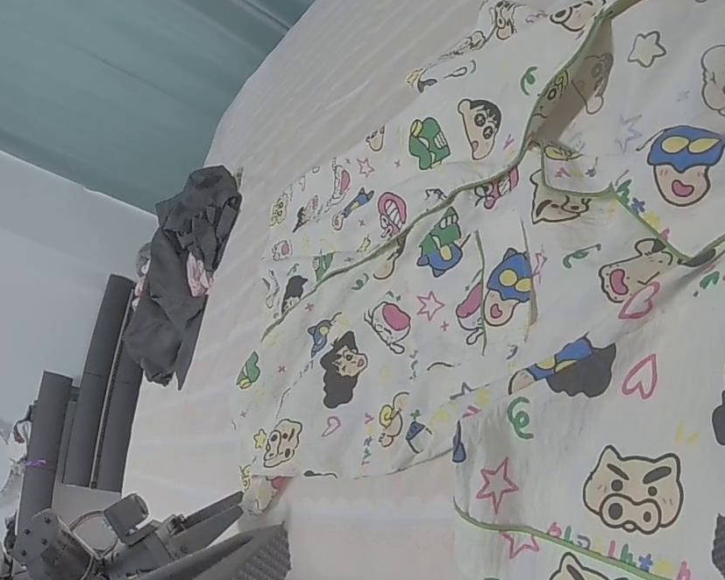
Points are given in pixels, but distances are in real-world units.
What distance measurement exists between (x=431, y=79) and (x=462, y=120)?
0.229ft

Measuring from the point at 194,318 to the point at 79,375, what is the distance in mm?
2287

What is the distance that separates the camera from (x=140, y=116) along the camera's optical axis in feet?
7.188

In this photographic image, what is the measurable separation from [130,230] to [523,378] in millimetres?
3047

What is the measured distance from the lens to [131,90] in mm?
2049

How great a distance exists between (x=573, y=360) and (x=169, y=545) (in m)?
0.401

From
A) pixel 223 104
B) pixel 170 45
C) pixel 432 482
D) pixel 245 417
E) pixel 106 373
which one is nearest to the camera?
pixel 432 482

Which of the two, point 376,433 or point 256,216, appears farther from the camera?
point 256,216

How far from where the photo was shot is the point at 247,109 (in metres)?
1.379

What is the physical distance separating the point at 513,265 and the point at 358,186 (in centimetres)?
26.1

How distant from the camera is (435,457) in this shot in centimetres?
28.1

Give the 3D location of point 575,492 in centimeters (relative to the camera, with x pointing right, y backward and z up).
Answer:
(9.9, -19.0, -10.0)

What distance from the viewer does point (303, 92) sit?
0.897 metres

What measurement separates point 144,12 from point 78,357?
199.0cm

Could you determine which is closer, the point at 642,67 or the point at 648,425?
the point at 648,425

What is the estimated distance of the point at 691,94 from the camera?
0.178 metres

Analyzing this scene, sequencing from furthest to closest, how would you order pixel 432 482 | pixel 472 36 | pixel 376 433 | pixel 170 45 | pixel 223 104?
1. pixel 223 104
2. pixel 170 45
3. pixel 472 36
4. pixel 376 433
5. pixel 432 482

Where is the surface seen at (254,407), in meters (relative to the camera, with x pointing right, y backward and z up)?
(-0.124, -0.510, -0.130)

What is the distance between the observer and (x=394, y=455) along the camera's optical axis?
0.314 metres

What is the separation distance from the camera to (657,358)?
0.573ft

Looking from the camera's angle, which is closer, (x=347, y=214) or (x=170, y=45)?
(x=347, y=214)

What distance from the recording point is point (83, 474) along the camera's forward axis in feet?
7.176

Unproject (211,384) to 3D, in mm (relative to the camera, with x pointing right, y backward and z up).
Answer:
(-243, -725, -146)
